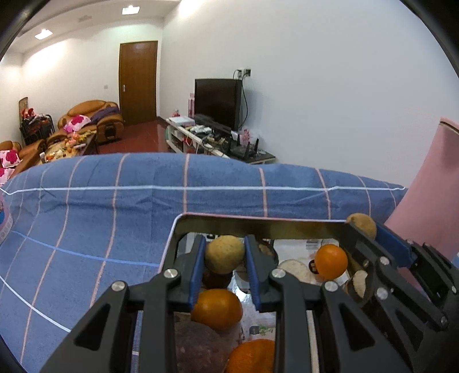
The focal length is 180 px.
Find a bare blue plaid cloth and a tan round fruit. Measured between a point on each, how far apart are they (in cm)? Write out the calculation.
Bare blue plaid cloth: pixel (93, 219), depth ≈ 17.4 cm
Tan round fruit: pixel (225, 253), depth ≈ 10.0 cm
Gap across the image ≈ 16.5 cm
Depth gap = 17.4 - 10.0 = 7.4 cm
Straight-line distance = sqrt(gap across the image^2 + depth gap^2) = sqrt(16.5^2 + 7.4^2) = 18.1 cm
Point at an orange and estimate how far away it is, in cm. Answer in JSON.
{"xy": [217, 308], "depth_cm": 10.2}
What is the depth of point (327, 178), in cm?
21.3
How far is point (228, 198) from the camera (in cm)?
19.2
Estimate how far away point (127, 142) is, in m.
2.619
